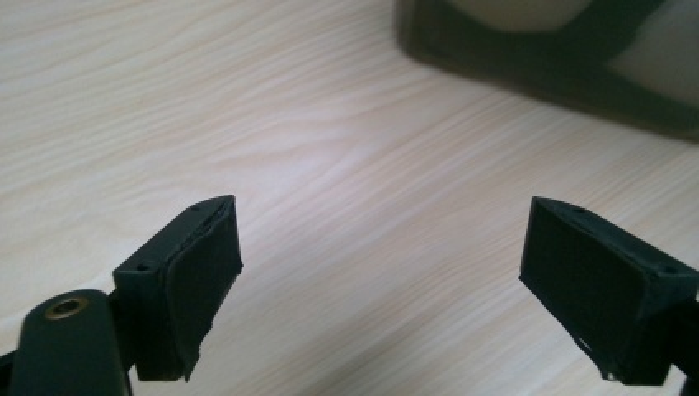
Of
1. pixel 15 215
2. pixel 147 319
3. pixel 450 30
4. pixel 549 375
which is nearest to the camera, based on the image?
pixel 147 319

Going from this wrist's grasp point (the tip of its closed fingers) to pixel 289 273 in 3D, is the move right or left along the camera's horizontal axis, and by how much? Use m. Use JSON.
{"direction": "left", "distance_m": 0.035}

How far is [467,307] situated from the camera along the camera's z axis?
0.148 metres

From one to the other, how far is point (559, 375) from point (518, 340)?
1.8 centimetres

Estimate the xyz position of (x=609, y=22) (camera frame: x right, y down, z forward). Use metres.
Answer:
(0.118, -0.080, 0.162)

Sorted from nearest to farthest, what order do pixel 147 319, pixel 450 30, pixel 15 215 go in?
pixel 147 319 → pixel 15 215 → pixel 450 30

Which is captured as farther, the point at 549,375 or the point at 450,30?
the point at 450,30

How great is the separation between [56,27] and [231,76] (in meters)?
0.120

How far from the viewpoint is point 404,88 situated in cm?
20.4

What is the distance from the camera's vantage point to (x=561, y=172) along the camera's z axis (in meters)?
0.181

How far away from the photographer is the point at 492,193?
0.174m

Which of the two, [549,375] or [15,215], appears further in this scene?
[15,215]

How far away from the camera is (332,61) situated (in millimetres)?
212

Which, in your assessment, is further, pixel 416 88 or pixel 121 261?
pixel 416 88

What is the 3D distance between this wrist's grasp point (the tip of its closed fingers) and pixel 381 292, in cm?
4.9

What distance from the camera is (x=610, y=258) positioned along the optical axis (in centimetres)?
6.9

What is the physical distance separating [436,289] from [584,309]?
78 mm

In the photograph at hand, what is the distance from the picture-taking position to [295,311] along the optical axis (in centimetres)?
14.5

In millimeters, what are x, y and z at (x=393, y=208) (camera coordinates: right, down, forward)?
(20, 5, 168)

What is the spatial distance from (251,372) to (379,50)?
0.186m

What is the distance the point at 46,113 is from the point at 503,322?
24.6cm

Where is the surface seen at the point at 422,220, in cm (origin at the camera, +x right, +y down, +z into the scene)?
(3.4, 1.0, 16.6)

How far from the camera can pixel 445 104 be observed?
200 mm

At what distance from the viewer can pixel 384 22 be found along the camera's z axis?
232 millimetres

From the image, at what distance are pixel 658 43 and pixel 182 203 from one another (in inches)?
9.04

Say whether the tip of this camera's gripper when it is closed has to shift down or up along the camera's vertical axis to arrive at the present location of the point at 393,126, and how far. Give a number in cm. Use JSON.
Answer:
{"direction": "up", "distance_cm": 4.6}

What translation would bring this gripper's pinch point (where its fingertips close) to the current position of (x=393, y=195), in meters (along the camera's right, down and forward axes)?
(0.011, -0.009, 0.058)
